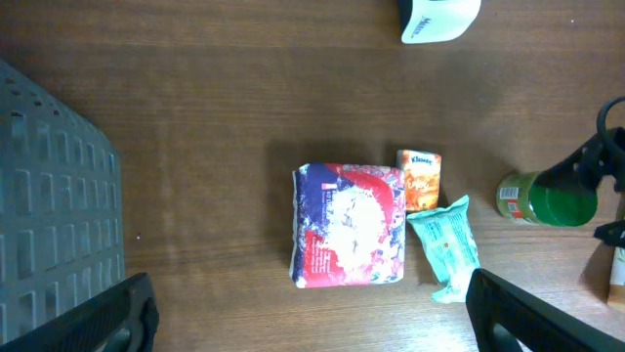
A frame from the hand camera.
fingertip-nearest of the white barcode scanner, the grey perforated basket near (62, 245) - The grey perforated basket
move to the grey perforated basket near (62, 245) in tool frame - Left: 18.7 cm, down: 7.7 cm, forward: 11.6 cm
